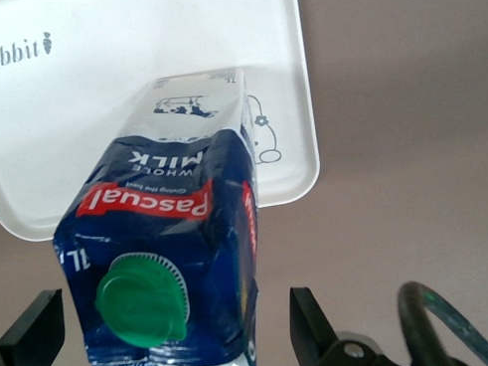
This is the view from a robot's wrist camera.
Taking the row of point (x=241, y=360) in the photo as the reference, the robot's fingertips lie above it.
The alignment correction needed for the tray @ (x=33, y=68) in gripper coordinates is 0.121 m left and 0.111 m up.
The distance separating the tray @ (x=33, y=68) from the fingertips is 0.225 m.
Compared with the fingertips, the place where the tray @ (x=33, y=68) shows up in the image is higher.
